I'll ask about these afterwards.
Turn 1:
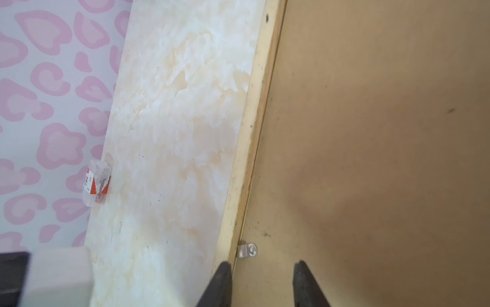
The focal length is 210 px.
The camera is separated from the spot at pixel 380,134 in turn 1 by 102 mm.
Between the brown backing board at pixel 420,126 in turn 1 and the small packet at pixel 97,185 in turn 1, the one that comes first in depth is the brown backing board.
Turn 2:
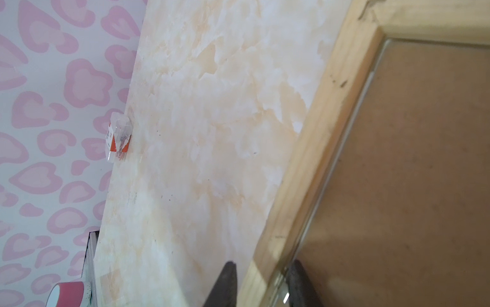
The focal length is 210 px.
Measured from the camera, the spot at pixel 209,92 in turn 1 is 226 mm away.
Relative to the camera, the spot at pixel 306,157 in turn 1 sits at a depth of 129 mm.
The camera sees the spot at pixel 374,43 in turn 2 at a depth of 73 mm.
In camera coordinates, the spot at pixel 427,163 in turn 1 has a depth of 87 mm.
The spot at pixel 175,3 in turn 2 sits 273 mm from the camera.
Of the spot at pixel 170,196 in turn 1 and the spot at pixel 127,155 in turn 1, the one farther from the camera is the spot at pixel 127,155 in turn 1.
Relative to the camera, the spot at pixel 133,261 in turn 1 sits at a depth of 297 mm.
